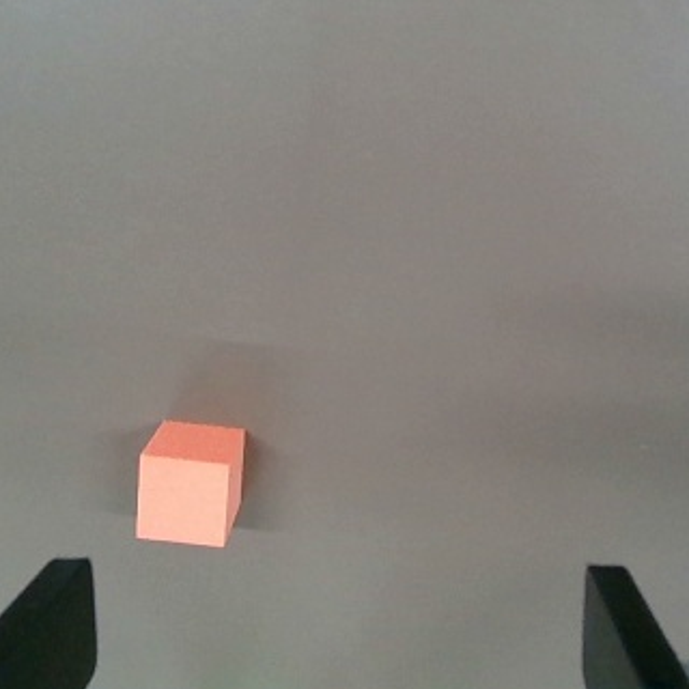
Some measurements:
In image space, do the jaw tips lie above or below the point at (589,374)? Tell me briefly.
The jaw tips appear below the point at (589,374) in the picture.

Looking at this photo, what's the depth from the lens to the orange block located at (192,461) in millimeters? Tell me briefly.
558 millimeters or so.

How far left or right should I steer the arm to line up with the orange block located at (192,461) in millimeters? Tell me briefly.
About 126 millimeters to the left.

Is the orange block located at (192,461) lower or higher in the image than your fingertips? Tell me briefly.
The orange block located at (192,461) is higher in the image.

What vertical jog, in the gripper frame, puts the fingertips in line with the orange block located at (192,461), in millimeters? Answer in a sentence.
It's 109 millimeters down.

